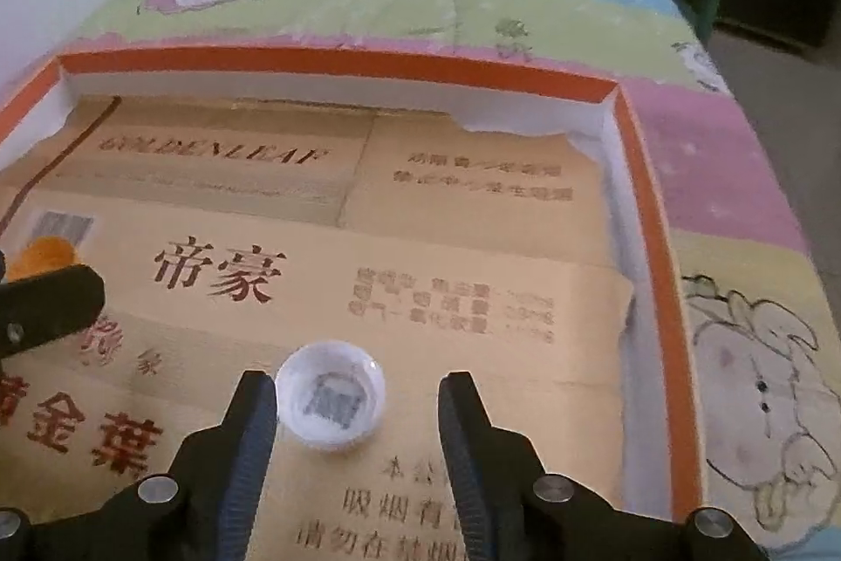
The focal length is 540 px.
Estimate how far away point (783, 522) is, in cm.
11.3
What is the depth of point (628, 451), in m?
0.137
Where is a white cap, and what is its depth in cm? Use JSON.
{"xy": [329, 387], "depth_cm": 14.9}
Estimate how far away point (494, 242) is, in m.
0.191
